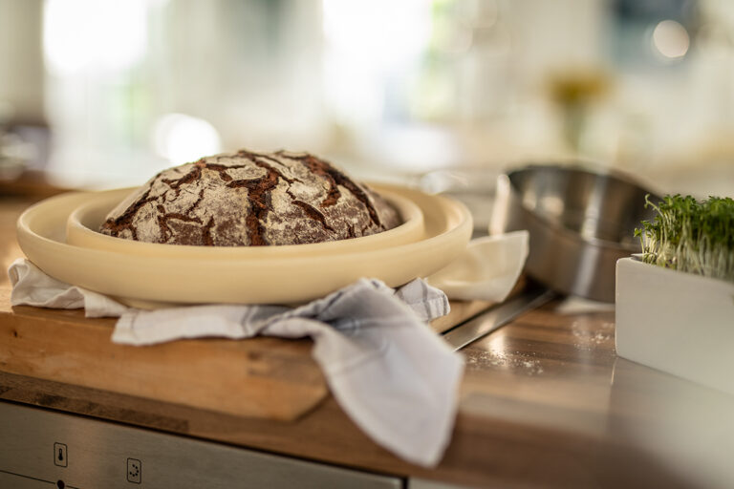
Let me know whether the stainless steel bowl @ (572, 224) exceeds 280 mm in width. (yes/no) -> no
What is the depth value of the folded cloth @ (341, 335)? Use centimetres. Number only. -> 75
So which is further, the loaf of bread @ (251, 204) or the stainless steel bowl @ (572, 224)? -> stainless steel bowl
